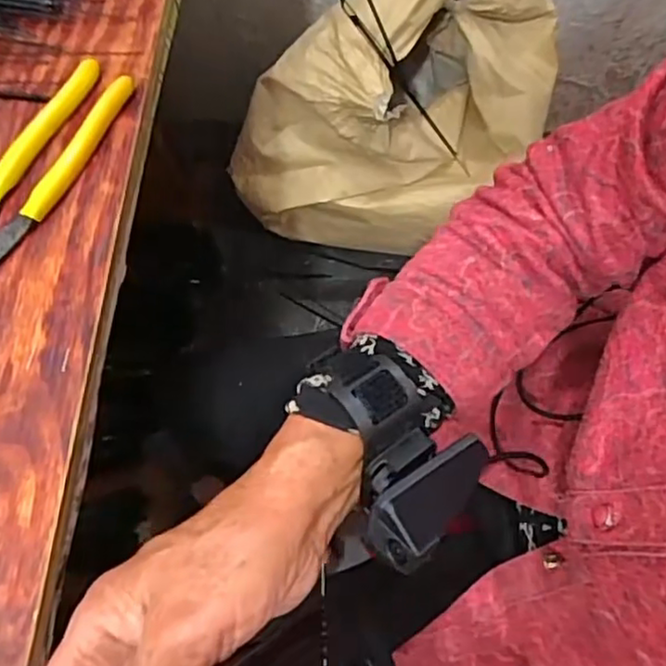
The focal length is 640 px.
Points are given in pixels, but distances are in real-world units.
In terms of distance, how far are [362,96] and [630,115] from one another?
1.485 ft

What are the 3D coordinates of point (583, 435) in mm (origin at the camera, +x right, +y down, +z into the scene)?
(128, 52, 324)

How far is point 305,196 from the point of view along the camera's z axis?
33.90 inches

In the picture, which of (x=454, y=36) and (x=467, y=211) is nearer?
(x=467, y=211)

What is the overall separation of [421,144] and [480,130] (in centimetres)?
8.7

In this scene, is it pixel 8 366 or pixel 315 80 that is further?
pixel 315 80

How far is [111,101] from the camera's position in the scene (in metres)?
0.405

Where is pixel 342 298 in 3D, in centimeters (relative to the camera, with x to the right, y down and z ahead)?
(1.9, -6.5, 117.9)

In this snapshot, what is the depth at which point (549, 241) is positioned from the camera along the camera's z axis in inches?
12.50

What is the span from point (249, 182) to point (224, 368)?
1.226 ft

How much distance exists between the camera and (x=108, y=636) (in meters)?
0.249

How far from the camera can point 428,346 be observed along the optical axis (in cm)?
29.9

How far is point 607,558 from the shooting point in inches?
11.93

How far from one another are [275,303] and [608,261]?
0.895 metres

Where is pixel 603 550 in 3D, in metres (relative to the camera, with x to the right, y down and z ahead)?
(0.128, 0.103, 0.304)

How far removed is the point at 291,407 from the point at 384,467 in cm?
4.9

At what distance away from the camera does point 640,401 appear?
30.5cm

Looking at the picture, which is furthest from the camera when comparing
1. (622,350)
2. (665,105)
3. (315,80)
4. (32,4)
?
(315,80)

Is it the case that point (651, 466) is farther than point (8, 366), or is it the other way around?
point (8, 366)

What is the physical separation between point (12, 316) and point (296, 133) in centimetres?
53.0

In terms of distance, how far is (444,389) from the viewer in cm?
30.5

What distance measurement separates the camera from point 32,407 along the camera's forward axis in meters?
0.363

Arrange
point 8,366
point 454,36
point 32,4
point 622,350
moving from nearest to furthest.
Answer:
point 622,350, point 8,366, point 32,4, point 454,36
